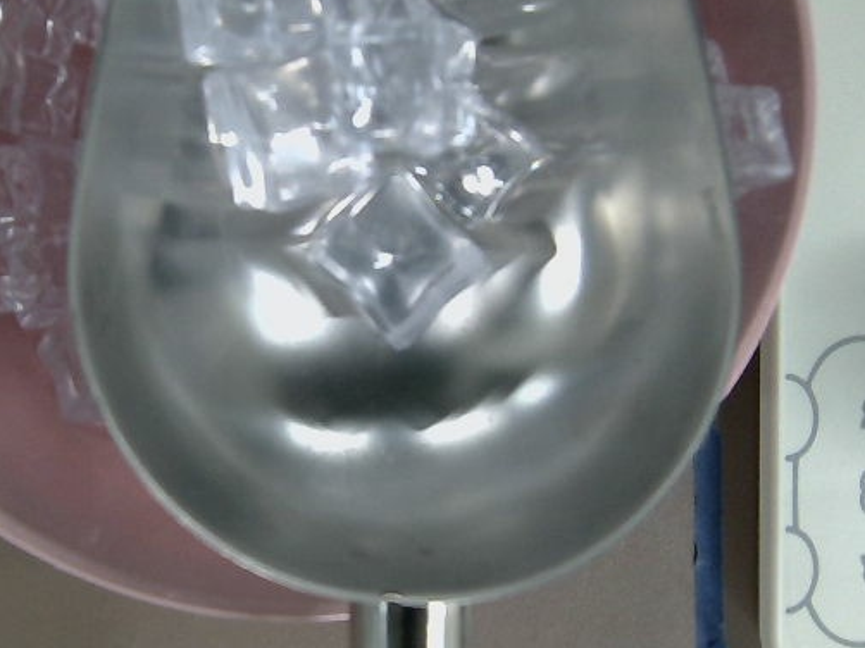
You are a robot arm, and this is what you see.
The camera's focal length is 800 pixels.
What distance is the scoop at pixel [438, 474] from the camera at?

14.7 centimetres

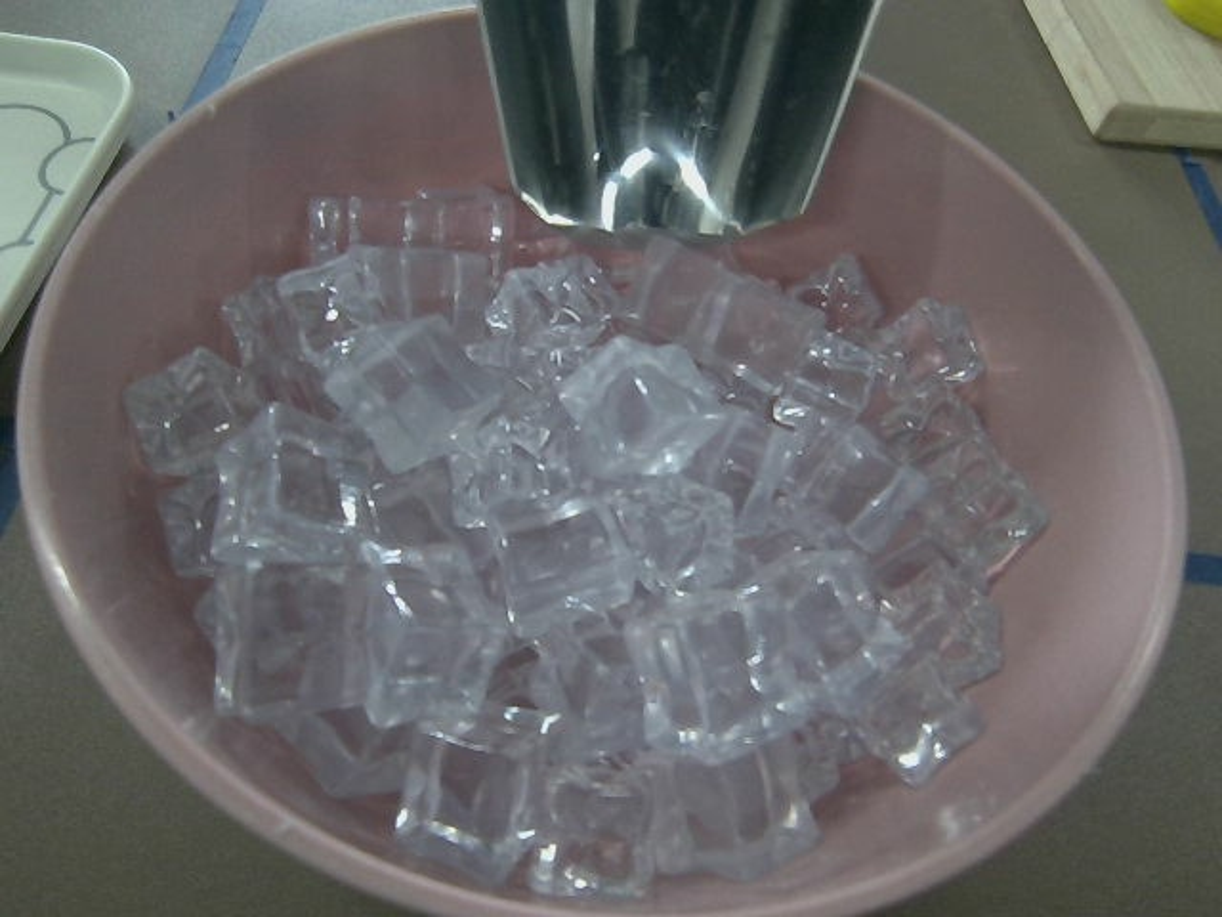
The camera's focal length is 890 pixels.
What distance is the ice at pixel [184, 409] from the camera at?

16.6 centimetres

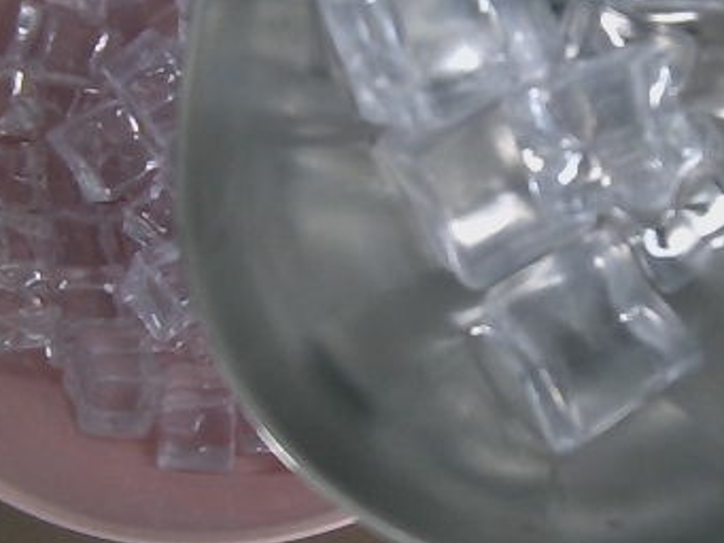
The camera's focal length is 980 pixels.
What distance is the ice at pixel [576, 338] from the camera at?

13.4 centimetres

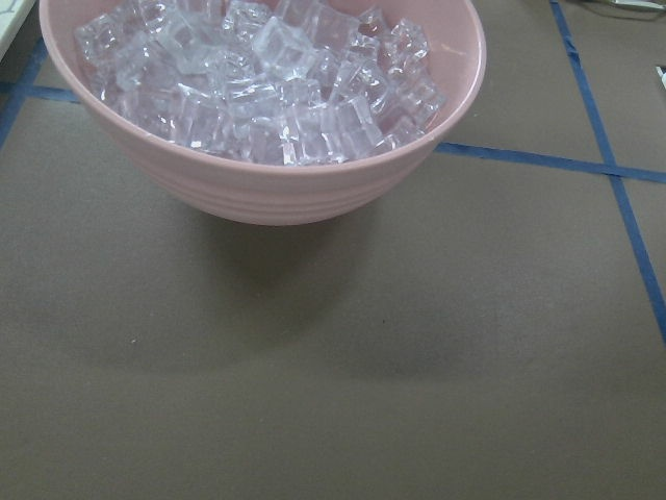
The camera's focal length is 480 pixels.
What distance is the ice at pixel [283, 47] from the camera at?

24.6 centimetres

